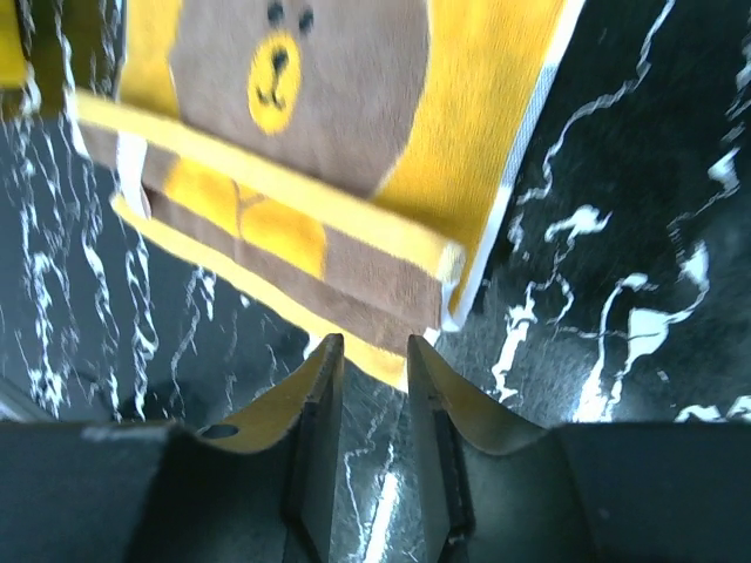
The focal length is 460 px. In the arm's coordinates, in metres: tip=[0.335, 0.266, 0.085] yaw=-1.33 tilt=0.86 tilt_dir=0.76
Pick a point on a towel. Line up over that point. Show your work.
Towel: at (322, 151)
Spot straight below the gripper: (432, 317)
Gap right in the image ≈ -0.062 m
Gap up in the image ≈ 0.072 m
Image right, in the arm's axes = (cos(yaw), sin(yaw)) = (cos(-1.33), sin(-1.33)) = (0.238, -0.971)
Image up, in the arm's axes = (-sin(yaw), cos(yaw)) = (0.971, 0.238)
Move = gap right * image right + gap up * image up = -0.062 * (0.238, -0.971) + 0.072 * (0.971, 0.238) = (0.055, 0.077) m
New position = tip + move = (0.335, 0.266) + (0.055, 0.077) = (0.390, 0.343) m
Distance to move = sqrt(0.055^2 + 0.077^2) = 0.095 m
Already lined up (within 0.02 m)? 0.095 >= 0.02, so no
